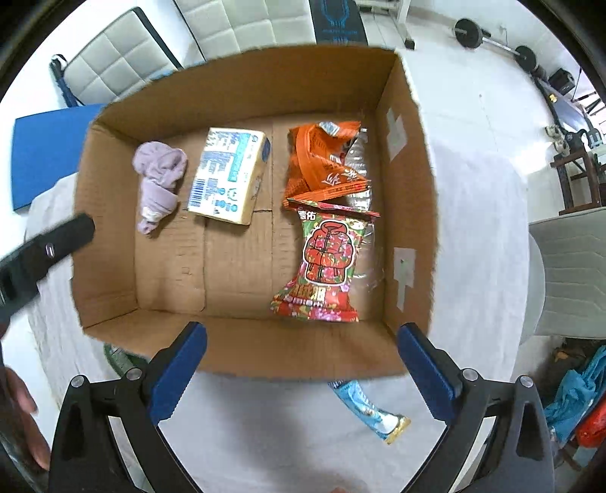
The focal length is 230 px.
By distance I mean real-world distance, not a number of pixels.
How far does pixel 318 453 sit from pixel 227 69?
0.43m

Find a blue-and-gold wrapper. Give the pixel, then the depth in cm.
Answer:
(371, 413), 20.4 cm

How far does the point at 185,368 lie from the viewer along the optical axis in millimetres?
77

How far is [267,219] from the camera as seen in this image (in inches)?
9.09

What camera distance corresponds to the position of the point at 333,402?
0.23 meters

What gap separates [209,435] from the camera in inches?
9.36

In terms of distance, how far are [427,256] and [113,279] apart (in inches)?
12.49

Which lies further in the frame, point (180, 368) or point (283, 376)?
point (283, 376)

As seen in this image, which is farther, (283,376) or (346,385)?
(346,385)

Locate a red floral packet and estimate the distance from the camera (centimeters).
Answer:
(326, 262), 20.0 centimeters

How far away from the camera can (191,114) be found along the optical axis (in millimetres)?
205

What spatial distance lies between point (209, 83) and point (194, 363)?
8.73 inches

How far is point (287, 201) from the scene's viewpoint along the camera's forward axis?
0.21 meters

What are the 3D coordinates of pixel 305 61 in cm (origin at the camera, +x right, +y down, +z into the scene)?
(0.2, -15.9, 14.4)

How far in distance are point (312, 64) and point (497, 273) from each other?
11.59 inches

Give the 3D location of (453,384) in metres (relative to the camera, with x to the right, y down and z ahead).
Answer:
(0.048, 0.042, 0.056)

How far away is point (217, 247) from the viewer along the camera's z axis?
23.9 centimetres

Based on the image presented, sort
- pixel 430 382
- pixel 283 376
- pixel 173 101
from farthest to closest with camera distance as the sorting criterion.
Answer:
1. pixel 173 101
2. pixel 283 376
3. pixel 430 382

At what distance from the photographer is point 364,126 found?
219 mm
